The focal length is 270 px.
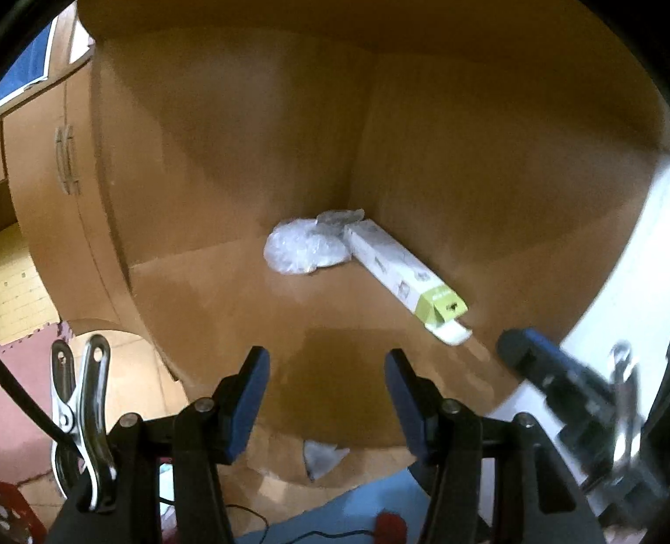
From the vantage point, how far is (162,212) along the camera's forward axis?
0.975ft

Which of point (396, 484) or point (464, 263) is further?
point (396, 484)

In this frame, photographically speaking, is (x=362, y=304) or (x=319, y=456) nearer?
(x=362, y=304)

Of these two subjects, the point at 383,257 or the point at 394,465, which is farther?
the point at 394,465

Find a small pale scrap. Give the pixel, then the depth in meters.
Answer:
[323,458], 0.423 meters

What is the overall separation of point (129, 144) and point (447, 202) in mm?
399

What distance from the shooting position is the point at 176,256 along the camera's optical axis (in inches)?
13.42

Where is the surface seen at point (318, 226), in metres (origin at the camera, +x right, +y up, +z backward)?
(-0.023, 0.062, -0.360)

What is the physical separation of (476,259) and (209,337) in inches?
12.55

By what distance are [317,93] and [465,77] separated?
20.2 centimetres

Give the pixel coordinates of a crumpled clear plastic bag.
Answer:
[306, 248]

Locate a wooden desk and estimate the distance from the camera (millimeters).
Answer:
(232, 300), 296 millimeters

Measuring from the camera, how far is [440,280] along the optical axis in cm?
33.2

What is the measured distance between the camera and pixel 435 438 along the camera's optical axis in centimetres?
6.5

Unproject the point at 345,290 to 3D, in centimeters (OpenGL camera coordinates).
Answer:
(1.3, -2.4, -34.6)

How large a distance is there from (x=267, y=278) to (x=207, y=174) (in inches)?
6.36

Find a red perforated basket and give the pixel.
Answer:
(4,519)

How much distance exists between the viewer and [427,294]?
0.304 m

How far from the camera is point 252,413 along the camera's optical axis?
85mm

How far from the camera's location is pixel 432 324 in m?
0.304

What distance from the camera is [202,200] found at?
323mm
